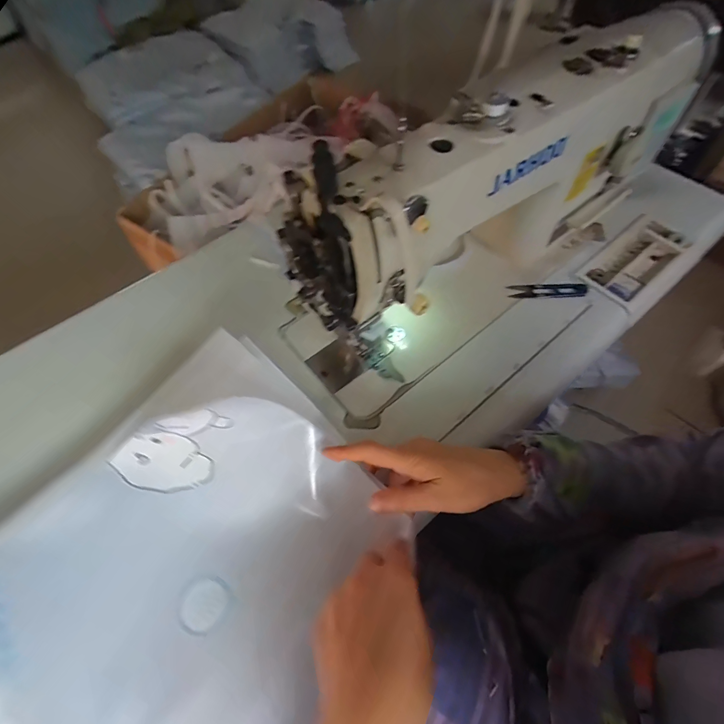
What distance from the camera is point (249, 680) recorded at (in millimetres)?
323

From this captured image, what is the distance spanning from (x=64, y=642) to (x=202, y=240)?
0.669 metres

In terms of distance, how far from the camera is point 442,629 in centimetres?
44.4

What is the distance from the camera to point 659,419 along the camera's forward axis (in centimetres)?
112.6

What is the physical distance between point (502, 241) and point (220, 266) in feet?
1.388

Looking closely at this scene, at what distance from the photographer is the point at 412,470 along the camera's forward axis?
1.069ft

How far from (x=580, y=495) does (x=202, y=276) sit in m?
0.568

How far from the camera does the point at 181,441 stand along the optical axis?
0.367m

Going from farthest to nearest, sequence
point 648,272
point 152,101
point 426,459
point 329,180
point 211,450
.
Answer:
1. point 152,101
2. point 648,272
3. point 211,450
4. point 426,459
5. point 329,180

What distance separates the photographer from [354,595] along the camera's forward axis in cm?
25.8

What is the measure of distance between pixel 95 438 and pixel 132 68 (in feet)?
7.050

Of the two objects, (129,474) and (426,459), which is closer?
(426,459)

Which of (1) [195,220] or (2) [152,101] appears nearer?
(1) [195,220]

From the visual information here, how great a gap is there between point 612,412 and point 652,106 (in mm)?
970

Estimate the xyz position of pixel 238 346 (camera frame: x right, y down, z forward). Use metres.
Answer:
(-0.130, -0.016, 0.390)

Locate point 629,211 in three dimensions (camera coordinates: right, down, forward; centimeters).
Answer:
(41.0, -23.0, 55.8)

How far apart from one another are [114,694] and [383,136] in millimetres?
1203

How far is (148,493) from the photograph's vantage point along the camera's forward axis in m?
0.375

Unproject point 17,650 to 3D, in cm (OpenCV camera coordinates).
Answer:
(-28.9, 24.2, 31.0)

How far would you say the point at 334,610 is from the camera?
0.255m

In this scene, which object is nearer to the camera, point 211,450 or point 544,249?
point 211,450

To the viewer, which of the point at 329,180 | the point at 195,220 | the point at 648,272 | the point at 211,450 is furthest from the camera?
the point at 195,220

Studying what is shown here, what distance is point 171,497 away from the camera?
1.223 ft
